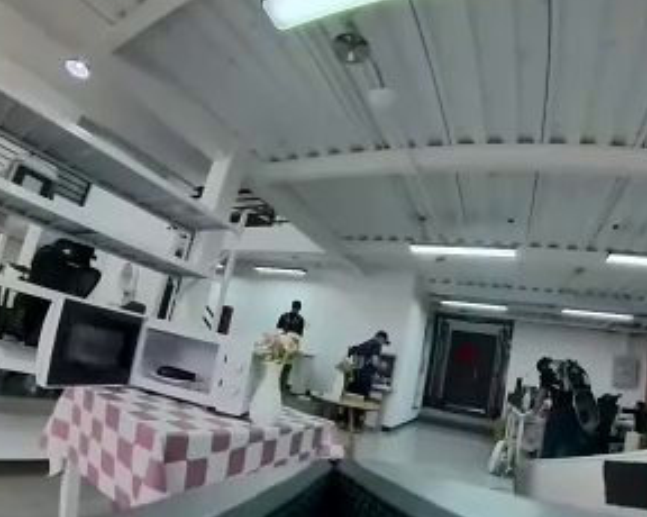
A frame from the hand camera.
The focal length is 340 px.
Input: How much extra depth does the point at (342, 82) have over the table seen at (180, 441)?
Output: About 1.67 m
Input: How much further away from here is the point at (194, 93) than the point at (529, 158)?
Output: About 0.39 m
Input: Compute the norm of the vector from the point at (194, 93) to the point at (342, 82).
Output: About 1.32 m
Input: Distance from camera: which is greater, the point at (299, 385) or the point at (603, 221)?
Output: The point at (299, 385)
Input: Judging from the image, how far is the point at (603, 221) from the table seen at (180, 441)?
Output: About 4.12 m
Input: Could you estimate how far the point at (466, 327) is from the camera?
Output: About 5.56 m
